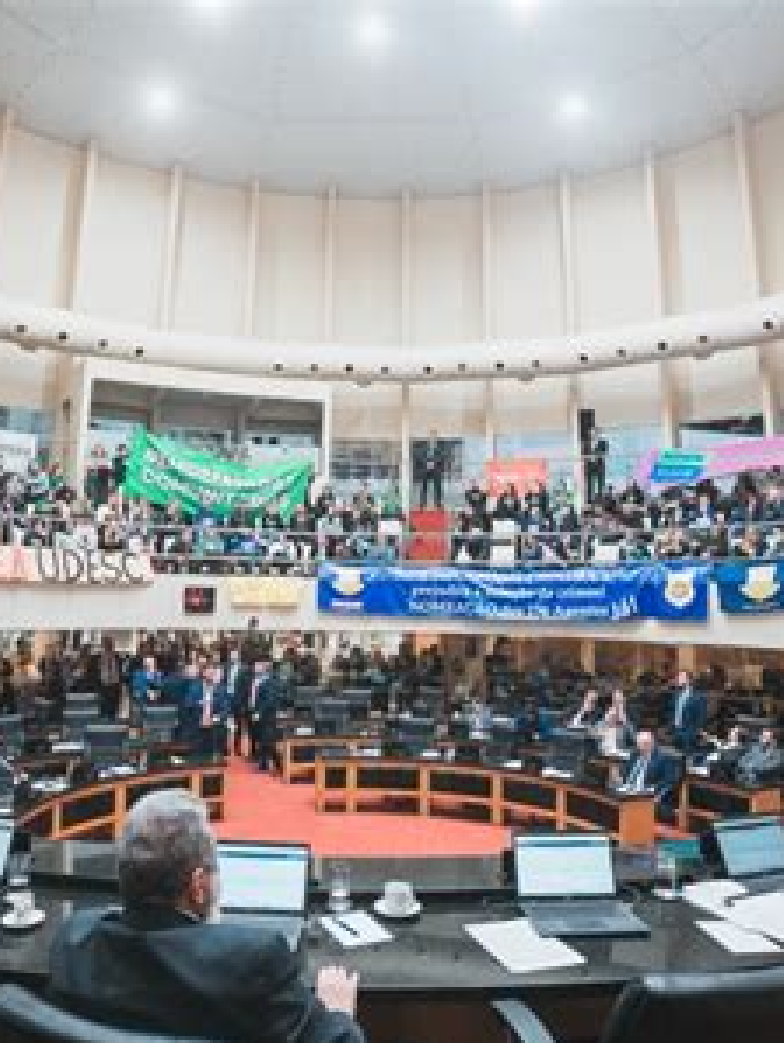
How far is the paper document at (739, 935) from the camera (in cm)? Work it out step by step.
Opposite edges: (694, 922), (780, 954)
Physical size ≈ 33.6 cm
Size in the image = √((780 - 694)² + (954 - 922)²) = 92 px
Focal length ≈ 750 px
Depth = focal length × physical size / size in the image = 750 × 33.6 / 92 = 273.9 cm
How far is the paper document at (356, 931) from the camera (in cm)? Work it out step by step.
Opposite edges: (318, 918), (393, 939)
Physical size ≈ 29.6 cm
Size in the image = √((393 - 318)² + (939 - 918)²) = 78 px
Depth = focal length × physical size / size in the image = 750 × 29.6 / 78 = 284.6 cm
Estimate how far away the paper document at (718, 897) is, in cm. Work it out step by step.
Opposite edges: (680, 892), (748, 892)
Physical size ≈ 29.0 cm
Size in the image = 748 - 680 = 68 px
Depth = focal length × physical size / size in the image = 750 × 29.0 / 68 = 319.9 cm
